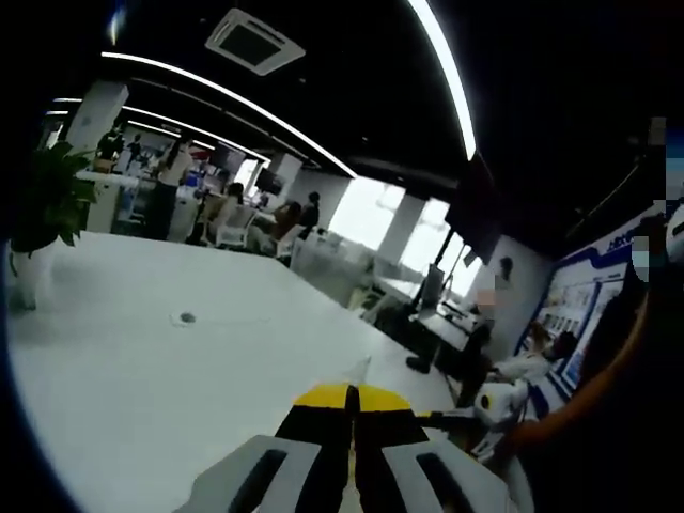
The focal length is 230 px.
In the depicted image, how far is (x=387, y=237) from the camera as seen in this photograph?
5.247m

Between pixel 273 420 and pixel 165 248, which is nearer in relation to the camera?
pixel 273 420

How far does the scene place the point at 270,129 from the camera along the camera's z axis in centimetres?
424.9

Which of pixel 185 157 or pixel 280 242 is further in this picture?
pixel 280 242

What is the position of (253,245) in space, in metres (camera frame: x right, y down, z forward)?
(-1.461, -0.491, 3.060)

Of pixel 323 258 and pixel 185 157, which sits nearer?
pixel 323 258

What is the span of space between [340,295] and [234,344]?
0.788m

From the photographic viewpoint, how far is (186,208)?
229.3cm

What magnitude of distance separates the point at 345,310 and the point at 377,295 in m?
1.513

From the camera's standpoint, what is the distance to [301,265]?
1271mm

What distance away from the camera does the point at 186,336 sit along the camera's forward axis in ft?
1.220

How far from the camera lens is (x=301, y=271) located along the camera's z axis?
4.170ft

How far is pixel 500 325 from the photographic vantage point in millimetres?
3778

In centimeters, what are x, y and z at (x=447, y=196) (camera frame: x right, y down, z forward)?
(202.0, -179.2, 437.8)

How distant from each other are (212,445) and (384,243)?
5265mm

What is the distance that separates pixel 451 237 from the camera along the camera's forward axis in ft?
3.372

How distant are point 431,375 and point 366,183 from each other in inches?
219.37

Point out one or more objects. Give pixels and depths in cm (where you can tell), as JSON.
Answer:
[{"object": "plant", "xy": [45, 202]}, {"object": "small round inset", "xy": [188, 317], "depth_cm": 42.8}]
